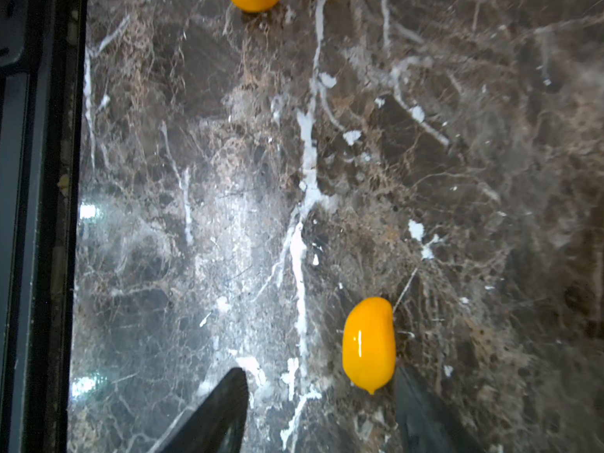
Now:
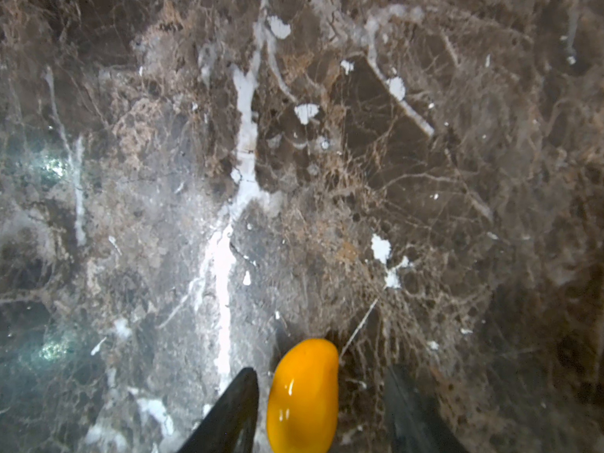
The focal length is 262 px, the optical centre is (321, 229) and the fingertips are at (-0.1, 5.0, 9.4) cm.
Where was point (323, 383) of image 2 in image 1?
[383, 325]
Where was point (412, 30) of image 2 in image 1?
[425, 72]
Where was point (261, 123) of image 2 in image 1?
[319, 147]
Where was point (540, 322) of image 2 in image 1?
[547, 276]
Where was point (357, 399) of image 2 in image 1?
[408, 346]
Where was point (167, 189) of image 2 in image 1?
[253, 200]
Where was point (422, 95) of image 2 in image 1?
[437, 117]
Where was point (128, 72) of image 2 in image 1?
[220, 120]
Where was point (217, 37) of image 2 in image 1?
[283, 90]
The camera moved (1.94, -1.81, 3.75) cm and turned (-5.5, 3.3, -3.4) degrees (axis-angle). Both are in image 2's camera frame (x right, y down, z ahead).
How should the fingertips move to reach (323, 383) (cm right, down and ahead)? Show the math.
Same point in image 1: (383, 325)
Lens distortion: small
Corrected for the turn = (383, 325) rotated by (5.5, -3.3, 3.4) degrees = (361, 299)
Disparity in y = 299 - 383 = -84 px
Pixels from centre = 299 - 229 = 70 px
Depth = (focal length * move down - pixels from centre * move ahead) / disparity = (262 * (-1.81) - 70 * 3.75) / (-84) = (-474.22 - 262.5) / (-84) = -736.72 / (-84) = 8.8 cm
Right of the camera: about 0.1 cm
Down from the camera: about 4.8 cm
Offset = (right, down, depth) - fingertips = (0.1, 4.8, 8.8) - (-0.1, 5.0, 9.4) = (0.2, -0.2, -0.6) cm
Is that point where the fingertips would close? yes
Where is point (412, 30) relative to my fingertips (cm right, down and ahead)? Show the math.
Same point in image 1: (425, 72)
Lens distortion: small, but non-square pixels can throw off triangulation
Depth: about 11.2 cm
Right of the camera: about 3.9 cm
Down from the camera: about -8.0 cm
Offset = (right, down, depth) - fingertips = (3.9, -8.0, 11.2) - (-0.1, 5.0, 9.4) = (4.0, -13.0, 1.8) cm
Is that point where the fingertips would close? no
